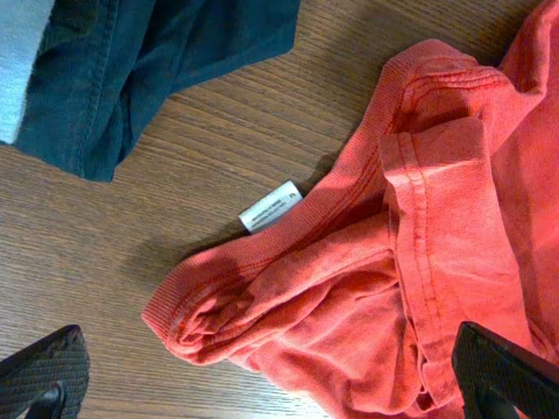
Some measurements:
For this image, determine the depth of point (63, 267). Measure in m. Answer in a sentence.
Measured from the camera, point (63, 267) is 0.186 m away.
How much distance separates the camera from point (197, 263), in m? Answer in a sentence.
In camera coordinates, point (197, 263) has a depth of 0.194 m.
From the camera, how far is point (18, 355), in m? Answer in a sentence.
The distance between the lens and point (18, 355) is 0.075 m.
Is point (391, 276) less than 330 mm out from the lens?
yes
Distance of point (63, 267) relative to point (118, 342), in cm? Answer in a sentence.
Taking depth into account, point (118, 342) and point (63, 267) are 5.1 cm apart.
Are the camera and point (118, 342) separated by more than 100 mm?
yes
